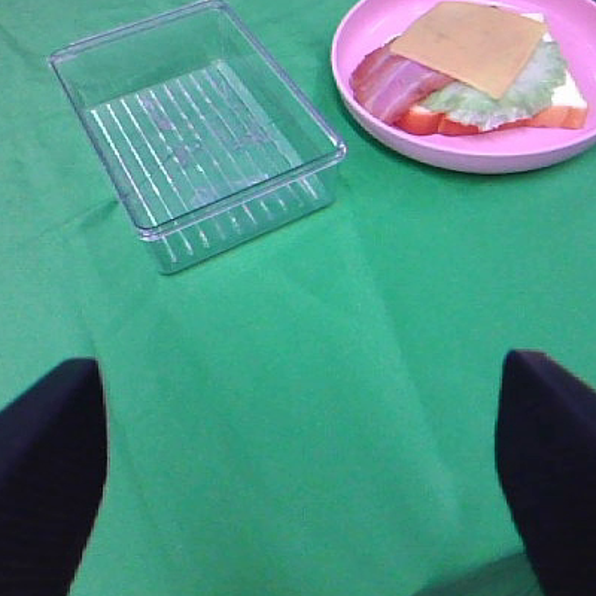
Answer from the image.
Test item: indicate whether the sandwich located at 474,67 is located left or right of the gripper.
Right, I think.

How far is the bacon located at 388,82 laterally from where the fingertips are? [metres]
Should be 0.067 m to the right.

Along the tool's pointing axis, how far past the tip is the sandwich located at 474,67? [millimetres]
Approx. 402 mm.

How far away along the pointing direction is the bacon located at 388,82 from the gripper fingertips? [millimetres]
401 mm or so.

